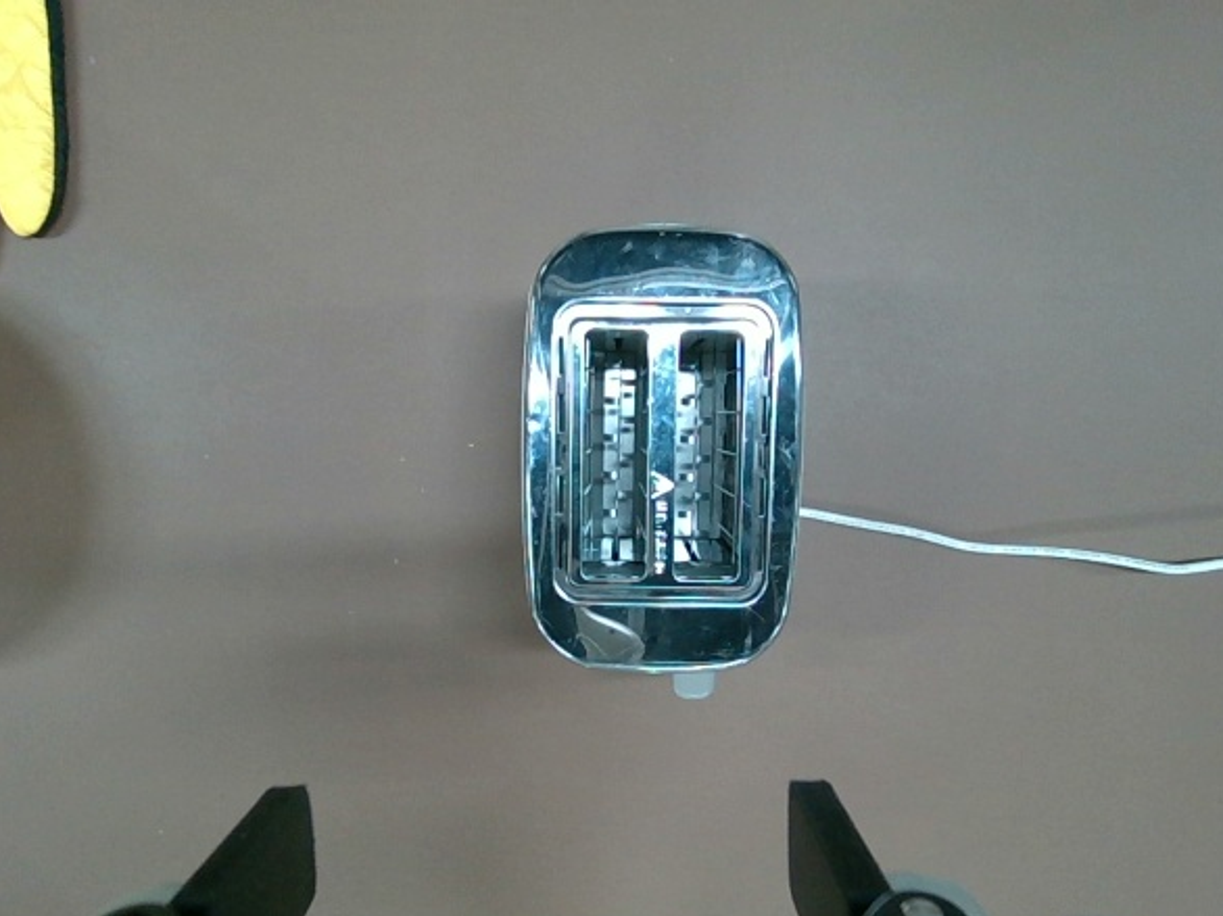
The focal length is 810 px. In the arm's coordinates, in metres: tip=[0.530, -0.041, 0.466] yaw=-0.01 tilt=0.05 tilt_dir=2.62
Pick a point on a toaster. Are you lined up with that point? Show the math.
Toaster: pixel (664, 489)
Where the gripper would land: (603, 557)
Error right in the picture ≈ 0.036 m
Error up in the picture ≈ 0.041 m
Picture right, in the arm's axes = (cos(yaw), sin(yaw)) = (cos(-0.01), sin(-0.01)) = (1.000, -0.010)
Picture up, in the arm's axes = (-sin(yaw), cos(yaw)) = (0.010, 1.000)
Move = error right × picture right + error up × picture up = 0.036 × (1.000, -0.010) + 0.041 × (0.010, 1.000) = (0.036, 0.041) m
Goal = tip + move = (0.530, -0.041) + (0.036, 0.041) = (0.566, 0.000) m
Distance to move = √(0.036² + 0.041²) = 0.055 m
Lined up (within 0.02 m)? 0.055 ≥ 0.02, so no
